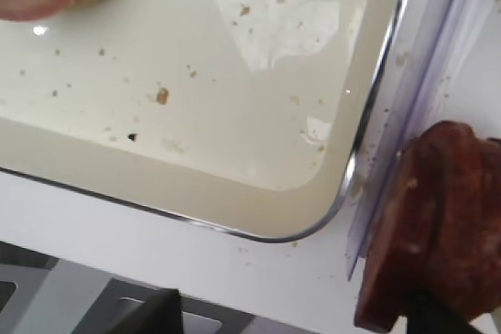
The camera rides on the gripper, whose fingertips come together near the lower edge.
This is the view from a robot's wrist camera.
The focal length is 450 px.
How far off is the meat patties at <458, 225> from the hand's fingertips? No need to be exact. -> I estimate 5 centimeters.
